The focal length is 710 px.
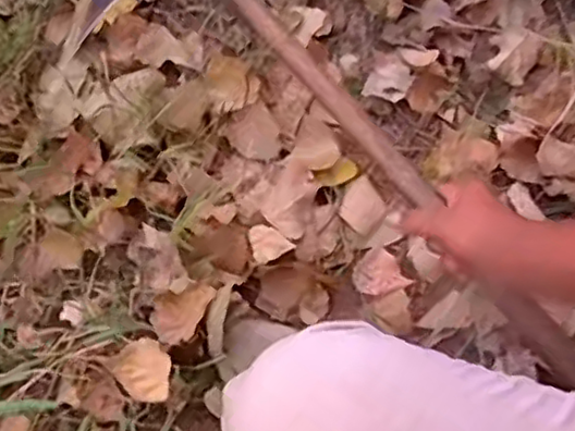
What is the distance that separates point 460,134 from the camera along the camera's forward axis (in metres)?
0.902

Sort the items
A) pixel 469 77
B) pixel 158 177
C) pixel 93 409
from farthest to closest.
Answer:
pixel 469 77 > pixel 158 177 > pixel 93 409

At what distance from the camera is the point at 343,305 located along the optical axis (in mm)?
836

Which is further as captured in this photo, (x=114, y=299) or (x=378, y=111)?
(x=378, y=111)

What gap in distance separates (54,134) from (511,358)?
0.605 m

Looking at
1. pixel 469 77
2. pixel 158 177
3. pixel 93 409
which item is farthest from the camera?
pixel 469 77

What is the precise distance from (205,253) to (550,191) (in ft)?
1.350

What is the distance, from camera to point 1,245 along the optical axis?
2.721 ft

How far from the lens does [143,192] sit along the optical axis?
2.748 ft

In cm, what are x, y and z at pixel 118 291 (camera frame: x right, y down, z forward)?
(-19.2, 8.6, 79.6)

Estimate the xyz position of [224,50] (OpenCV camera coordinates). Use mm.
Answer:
(-79, -210, 891)

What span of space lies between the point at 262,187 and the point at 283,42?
232mm

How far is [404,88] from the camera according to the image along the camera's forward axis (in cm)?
91.5

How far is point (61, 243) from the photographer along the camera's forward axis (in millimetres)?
823

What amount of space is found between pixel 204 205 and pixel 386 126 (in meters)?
0.250

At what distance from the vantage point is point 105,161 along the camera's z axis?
0.870m

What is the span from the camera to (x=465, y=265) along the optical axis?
1.985 feet

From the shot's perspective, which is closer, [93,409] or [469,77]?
[93,409]

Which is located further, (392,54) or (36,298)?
(392,54)

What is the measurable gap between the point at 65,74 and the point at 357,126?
1.453 feet

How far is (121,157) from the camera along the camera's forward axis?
0.853m

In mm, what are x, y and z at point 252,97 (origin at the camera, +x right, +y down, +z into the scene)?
(-45, -150, 896)

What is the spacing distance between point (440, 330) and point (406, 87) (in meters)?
0.304
